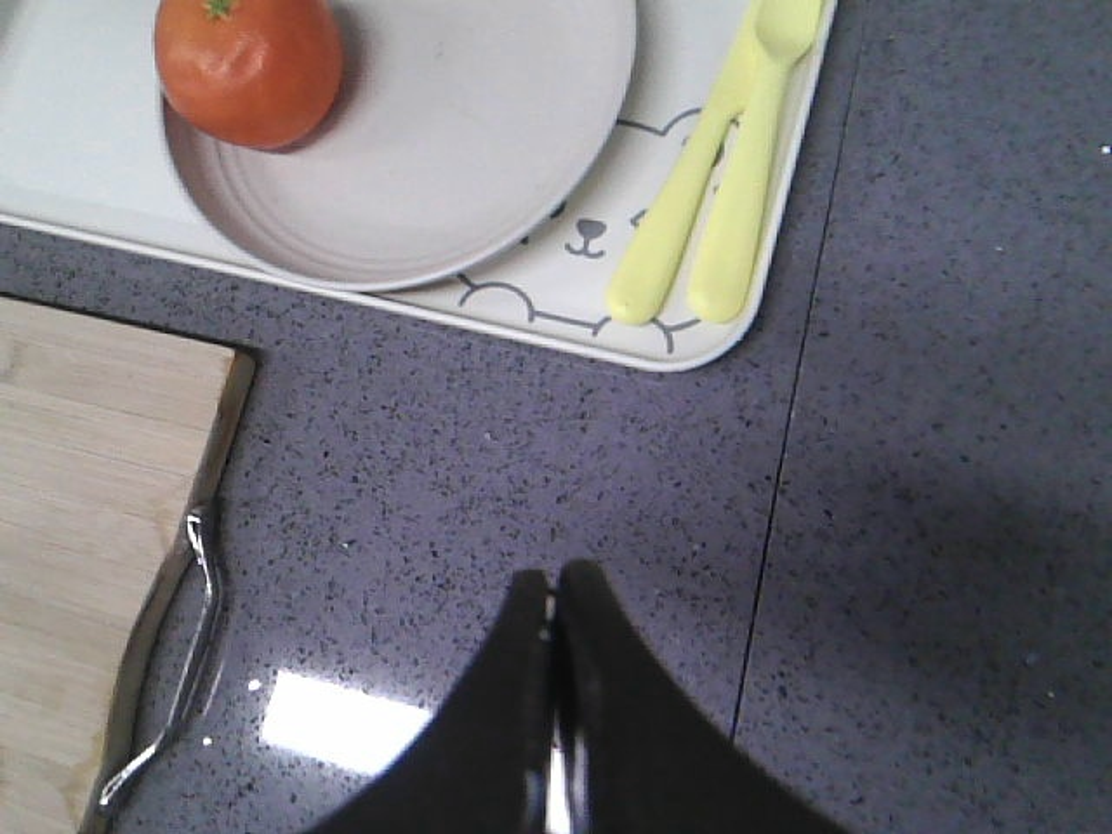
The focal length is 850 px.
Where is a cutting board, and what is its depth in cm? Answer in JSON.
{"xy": [117, 412], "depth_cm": 34.3}
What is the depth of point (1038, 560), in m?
0.290
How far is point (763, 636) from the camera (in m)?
0.299
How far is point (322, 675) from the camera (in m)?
0.322
